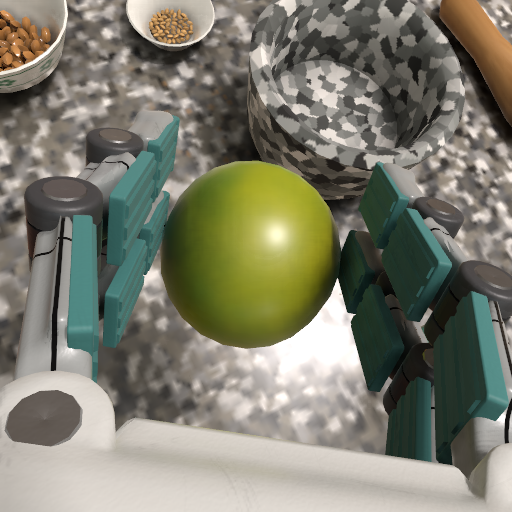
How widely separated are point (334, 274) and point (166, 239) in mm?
63

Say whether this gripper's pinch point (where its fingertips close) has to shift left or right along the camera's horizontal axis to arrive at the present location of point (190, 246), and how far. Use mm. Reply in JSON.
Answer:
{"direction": "left", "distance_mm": 25}

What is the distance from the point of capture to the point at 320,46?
0.373 metres

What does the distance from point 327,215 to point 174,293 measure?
0.203 ft

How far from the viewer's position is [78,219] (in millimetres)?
85

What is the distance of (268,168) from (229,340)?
0.063 metres

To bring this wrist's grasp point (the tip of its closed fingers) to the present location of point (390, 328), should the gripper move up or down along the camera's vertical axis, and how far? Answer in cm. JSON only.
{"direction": "down", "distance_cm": 3.1}

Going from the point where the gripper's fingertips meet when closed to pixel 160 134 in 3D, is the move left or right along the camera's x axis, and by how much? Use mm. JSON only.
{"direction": "left", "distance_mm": 31}

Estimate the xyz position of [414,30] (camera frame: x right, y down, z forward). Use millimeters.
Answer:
(121, -172, 337)

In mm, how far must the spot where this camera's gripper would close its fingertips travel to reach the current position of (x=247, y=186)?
14

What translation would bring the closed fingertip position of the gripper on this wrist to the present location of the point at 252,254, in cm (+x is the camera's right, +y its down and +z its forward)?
(-0.4, 1.0, -0.7)

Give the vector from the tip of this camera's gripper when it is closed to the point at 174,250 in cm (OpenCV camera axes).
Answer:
(-3.1, 0.9, 0.5)

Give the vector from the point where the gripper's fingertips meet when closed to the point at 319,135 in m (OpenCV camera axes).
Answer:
(0.038, -0.068, 0.140)

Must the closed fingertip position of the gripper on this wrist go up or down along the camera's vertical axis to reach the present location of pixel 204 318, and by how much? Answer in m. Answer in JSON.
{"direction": "down", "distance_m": 0.032}

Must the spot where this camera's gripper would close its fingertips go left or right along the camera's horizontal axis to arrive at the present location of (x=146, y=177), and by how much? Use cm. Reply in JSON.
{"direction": "left", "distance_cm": 3.0}

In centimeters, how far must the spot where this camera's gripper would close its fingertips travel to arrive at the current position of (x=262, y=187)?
1.3

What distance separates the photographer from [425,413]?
3.99 inches

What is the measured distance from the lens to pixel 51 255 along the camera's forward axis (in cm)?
7.9

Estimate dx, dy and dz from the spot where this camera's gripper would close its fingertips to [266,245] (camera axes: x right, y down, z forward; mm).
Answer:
(0, 7, -6)

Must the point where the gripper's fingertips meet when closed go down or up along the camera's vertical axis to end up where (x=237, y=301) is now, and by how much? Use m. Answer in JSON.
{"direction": "down", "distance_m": 0.026}
